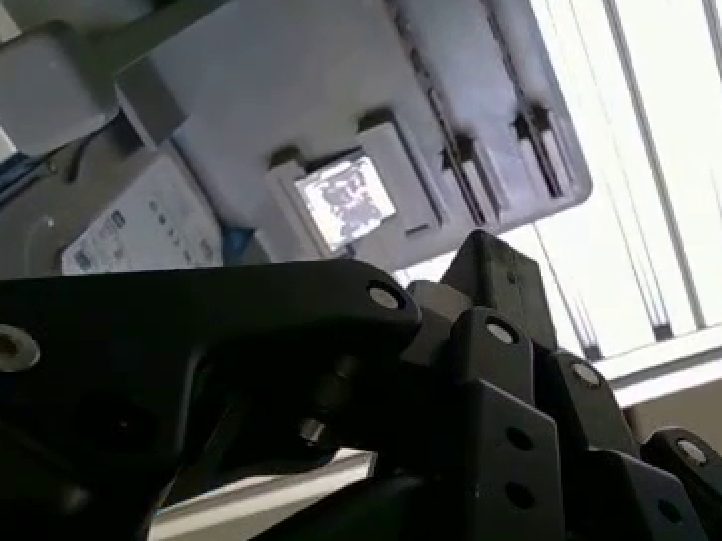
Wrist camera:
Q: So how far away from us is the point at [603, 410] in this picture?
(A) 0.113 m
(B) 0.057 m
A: A
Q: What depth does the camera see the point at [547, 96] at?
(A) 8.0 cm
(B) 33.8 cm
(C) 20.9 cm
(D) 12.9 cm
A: B
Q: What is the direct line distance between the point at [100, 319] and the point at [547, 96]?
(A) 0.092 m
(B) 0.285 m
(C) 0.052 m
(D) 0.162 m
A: B
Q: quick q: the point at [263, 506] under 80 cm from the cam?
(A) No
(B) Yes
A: B
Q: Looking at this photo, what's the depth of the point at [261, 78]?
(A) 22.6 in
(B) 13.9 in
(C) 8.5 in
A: B
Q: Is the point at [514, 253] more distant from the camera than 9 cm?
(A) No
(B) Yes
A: B
